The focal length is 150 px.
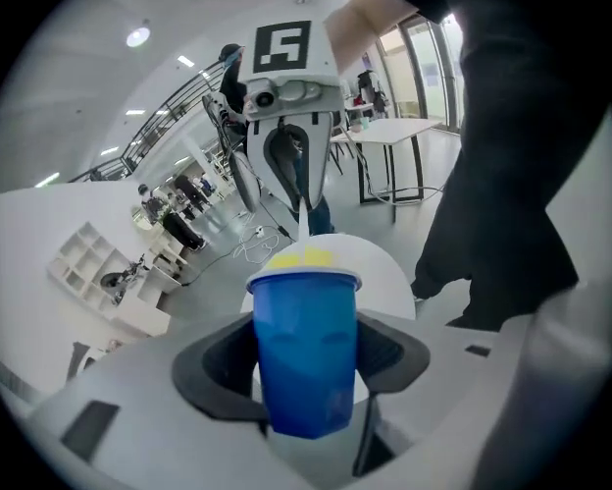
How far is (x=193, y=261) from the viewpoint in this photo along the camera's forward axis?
231.3cm

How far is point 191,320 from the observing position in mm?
1406

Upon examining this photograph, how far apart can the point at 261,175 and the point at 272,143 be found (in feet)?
0.122

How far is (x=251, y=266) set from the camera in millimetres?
1648

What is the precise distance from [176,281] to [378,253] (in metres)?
2.839

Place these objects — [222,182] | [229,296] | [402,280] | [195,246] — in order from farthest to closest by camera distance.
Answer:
[222,182]
[195,246]
[229,296]
[402,280]

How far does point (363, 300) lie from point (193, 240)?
3.214 meters

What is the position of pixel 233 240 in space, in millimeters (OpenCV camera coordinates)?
(-1146, -76, 2211)

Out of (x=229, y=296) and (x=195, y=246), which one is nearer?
(x=229, y=296)

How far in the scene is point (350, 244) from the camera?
0.452 meters

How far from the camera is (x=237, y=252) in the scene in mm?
1937

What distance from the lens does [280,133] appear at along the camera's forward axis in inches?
5.41

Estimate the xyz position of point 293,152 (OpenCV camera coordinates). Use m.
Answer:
(-0.016, -0.119, 0.171)

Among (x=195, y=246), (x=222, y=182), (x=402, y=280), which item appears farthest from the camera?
(x=222, y=182)

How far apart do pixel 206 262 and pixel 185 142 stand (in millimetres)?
3629

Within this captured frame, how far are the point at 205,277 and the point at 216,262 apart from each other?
0.267 meters

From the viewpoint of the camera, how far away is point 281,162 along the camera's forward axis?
0.158 m

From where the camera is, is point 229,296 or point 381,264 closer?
point 381,264

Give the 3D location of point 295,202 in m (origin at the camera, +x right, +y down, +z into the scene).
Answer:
(-0.011, -0.045, 0.154)

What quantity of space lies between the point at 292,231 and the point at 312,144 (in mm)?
1686

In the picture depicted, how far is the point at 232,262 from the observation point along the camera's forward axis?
1.836 m

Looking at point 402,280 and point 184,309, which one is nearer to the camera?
point 402,280

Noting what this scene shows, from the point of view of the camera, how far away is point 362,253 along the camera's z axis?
416 mm
